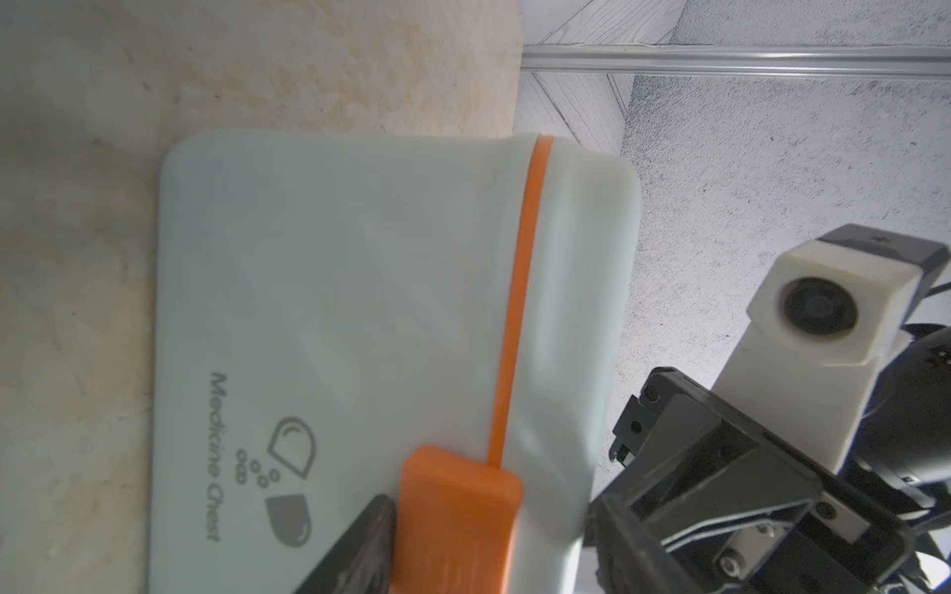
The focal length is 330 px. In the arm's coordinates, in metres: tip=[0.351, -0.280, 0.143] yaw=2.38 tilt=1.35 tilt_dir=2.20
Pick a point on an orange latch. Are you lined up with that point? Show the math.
Orange latch: pixel (459, 518)
Going straight down, the gripper lands at: (256, 440)
Error right in the picture ≈ -0.012 m (measured in the arm's xy plane; from this camera angle, the point appears right of the landing spot)
Error up in the picture ≈ 0.014 m (measured in the arm's xy plane; from this camera angle, the point appears below the landing spot)
Picture right, in the arm's axes = (cos(yaw), sin(yaw)) = (cos(2.38), sin(2.38)) = (-0.724, 0.690)
Picture up, in the arm's axes = (-sin(yaw), cos(yaw)) = (-0.690, -0.724)
Move = error right * picture right + error up * picture up = -0.012 * (-0.724, 0.690) + 0.014 * (-0.690, -0.724) = (-0.001, -0.018) m
Goal = tip + move = (0.351, -0.280) + (-0.001, -0.018) = (0.350, -0.298) m
Distance to move = sqrt((-0.001)^2 + (-0.018)^2) = 0.018 m
Lined up (within 0.02 m)? 0.018 < 0.02, so yes
